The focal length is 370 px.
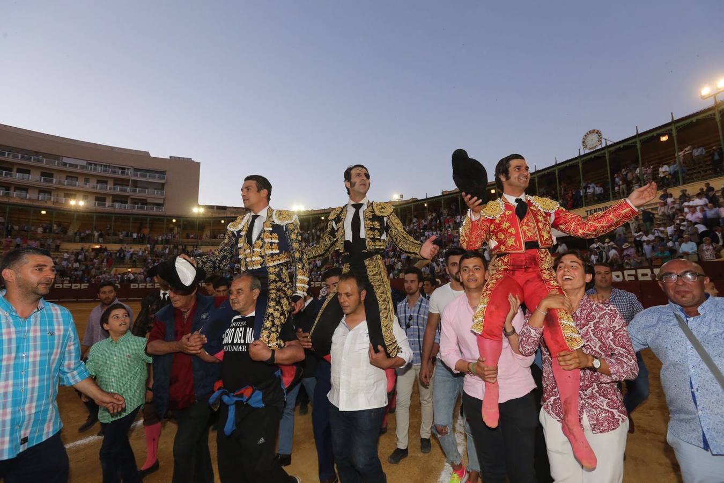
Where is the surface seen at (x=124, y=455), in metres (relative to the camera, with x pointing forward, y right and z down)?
(3.32, -2.13, 1.91)

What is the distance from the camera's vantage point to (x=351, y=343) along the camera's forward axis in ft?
9.55

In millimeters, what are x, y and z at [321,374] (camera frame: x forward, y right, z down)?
(3693, -403, 1328)

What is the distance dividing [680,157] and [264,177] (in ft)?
70.2

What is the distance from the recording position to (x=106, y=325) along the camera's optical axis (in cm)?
371

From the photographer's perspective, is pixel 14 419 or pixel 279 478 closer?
pixel 14 419

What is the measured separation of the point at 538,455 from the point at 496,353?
55.4 inches

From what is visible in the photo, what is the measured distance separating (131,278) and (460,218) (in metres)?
25.6

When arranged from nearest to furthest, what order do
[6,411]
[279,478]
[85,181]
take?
[6,411]
[279,478]
[85,181]

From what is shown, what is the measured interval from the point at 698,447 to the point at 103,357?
4760mm

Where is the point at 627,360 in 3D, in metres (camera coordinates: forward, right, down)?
(2.38, 1.70, 0.77)

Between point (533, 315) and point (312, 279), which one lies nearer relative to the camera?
point (533, 315)

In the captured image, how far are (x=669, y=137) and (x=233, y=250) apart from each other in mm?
24575

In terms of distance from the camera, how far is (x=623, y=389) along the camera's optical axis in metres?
4.43

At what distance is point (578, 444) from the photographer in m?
2.35

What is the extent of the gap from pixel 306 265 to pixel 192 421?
1.62 metres

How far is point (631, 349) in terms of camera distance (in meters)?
2.45

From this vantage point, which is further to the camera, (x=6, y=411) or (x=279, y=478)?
(x=279, y=478)

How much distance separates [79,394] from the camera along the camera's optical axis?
5.71 m

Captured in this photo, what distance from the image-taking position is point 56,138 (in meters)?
47.0

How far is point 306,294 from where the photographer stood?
11.8ft

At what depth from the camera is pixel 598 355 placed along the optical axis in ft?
8.20

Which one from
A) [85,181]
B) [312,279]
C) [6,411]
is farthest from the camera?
[85,181]
